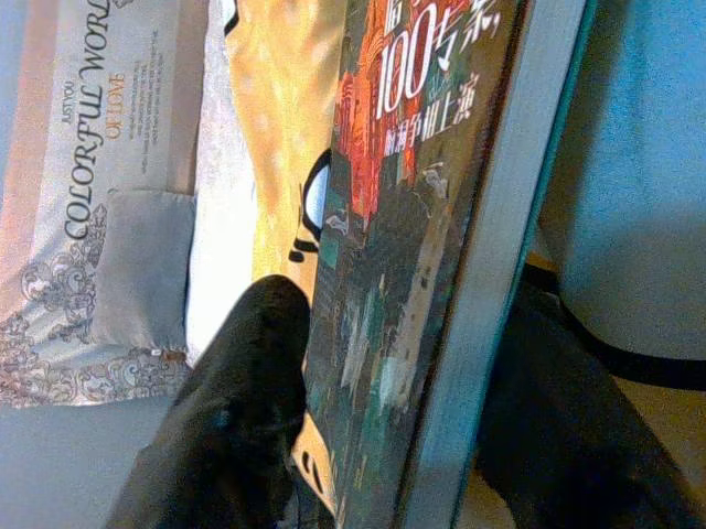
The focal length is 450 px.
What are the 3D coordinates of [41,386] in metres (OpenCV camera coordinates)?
(-0.786, 0.317, 1.118)

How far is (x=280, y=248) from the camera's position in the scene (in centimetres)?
28.5

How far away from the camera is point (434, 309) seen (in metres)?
0.07

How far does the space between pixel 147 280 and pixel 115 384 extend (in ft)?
1.06

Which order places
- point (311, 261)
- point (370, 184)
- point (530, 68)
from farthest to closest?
point (311, 261) → point (370, 184) → point (530, 68)

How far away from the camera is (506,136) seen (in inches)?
2.48

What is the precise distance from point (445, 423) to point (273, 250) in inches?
9.64

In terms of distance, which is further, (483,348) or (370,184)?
(370,184)

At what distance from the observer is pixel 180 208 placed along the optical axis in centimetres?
104.9

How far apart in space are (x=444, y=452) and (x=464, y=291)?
0.03m

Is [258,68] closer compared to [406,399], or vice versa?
[406,399]

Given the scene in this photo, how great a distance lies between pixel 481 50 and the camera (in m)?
0.07

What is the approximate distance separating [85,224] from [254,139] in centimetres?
104.5

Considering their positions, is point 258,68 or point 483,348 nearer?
point 483,348

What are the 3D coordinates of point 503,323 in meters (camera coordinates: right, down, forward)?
(0.022, 0.009, 0.067)

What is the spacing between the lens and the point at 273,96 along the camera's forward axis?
27.6 cm

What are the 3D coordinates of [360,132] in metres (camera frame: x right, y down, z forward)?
(0.002, -0.044, 0.155)

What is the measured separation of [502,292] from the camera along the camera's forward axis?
0.216 feet

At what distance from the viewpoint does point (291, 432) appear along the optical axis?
6.7cm

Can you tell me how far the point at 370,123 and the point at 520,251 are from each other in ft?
0.29

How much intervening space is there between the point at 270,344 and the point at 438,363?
27mm

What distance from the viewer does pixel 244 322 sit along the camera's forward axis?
0.08 metres

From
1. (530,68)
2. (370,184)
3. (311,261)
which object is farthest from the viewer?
(311,261)
